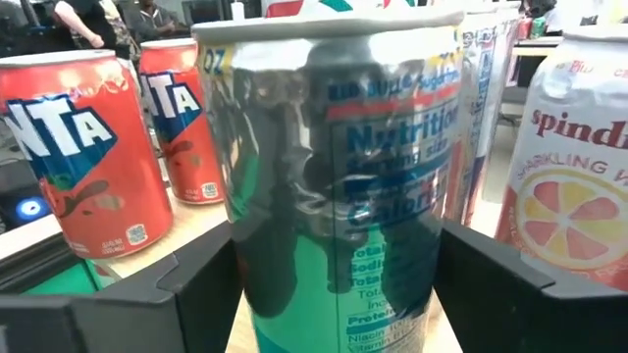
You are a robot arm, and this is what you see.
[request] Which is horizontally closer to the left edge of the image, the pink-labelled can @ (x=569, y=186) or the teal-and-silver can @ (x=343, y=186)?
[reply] the teal-and-silver can
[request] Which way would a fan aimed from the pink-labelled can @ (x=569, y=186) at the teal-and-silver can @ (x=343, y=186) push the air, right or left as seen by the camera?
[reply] left
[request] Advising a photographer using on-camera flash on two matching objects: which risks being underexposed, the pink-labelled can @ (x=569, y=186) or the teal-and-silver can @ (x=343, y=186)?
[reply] the pink-labelled can
